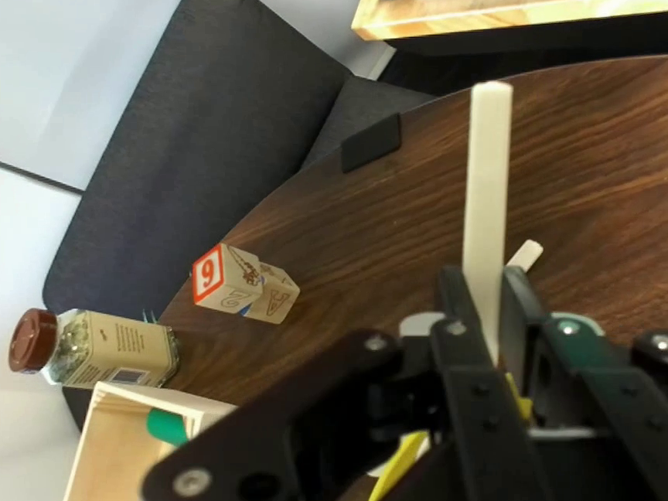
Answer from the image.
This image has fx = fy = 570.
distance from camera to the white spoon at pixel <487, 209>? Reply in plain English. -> About 15.7 cm.
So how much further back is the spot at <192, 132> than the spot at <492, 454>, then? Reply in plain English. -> 130.4 cm, approximately.
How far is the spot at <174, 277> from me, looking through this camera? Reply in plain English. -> Close to 139.6 cm.
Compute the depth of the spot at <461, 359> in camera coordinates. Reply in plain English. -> 11.5 cm from the camera.
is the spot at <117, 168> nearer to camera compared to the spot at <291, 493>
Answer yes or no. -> no
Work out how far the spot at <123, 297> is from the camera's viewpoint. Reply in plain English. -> I'd estimate 138.8 cm.
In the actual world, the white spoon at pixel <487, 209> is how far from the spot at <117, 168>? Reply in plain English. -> It's about 140.8 cm.
